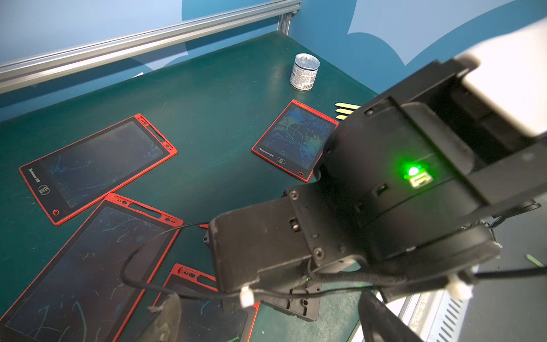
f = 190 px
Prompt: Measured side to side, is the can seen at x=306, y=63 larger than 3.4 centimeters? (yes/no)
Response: Yes

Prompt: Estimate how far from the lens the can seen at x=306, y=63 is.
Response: Around 53 centimeters

